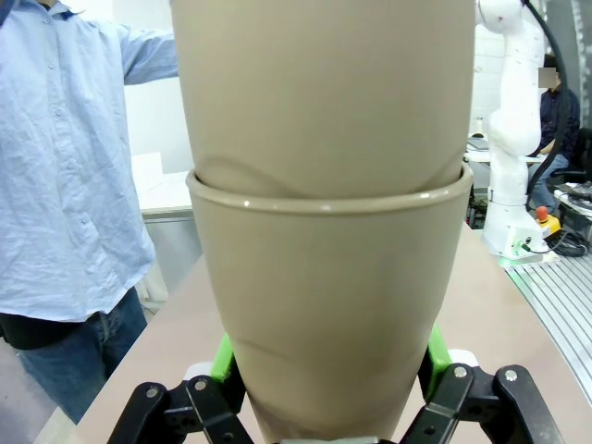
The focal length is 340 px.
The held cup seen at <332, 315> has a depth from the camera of 7.2 centimetres.
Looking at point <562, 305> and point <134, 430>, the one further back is point <562, 305>.
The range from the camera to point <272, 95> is 5.4 centimetres.
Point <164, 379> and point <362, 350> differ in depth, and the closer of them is point <362, 350>.
